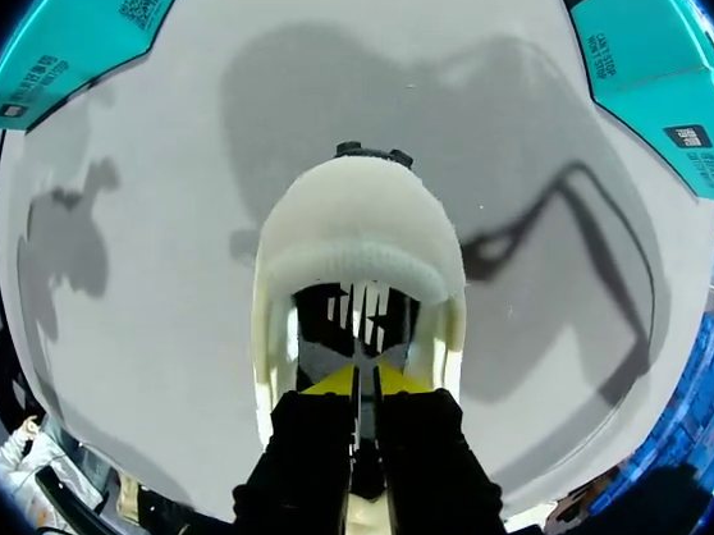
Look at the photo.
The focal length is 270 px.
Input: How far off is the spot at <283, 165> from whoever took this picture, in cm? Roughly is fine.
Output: about 15 centimetres
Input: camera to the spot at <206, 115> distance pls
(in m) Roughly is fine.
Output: about 0.15 metres
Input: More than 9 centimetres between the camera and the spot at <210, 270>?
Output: yes
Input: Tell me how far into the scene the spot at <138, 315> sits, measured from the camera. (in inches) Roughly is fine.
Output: about 7 inches
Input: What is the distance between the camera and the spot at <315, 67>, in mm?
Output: about 140 millimetres
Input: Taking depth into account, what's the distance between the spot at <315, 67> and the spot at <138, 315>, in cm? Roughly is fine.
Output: about 24 centimetres
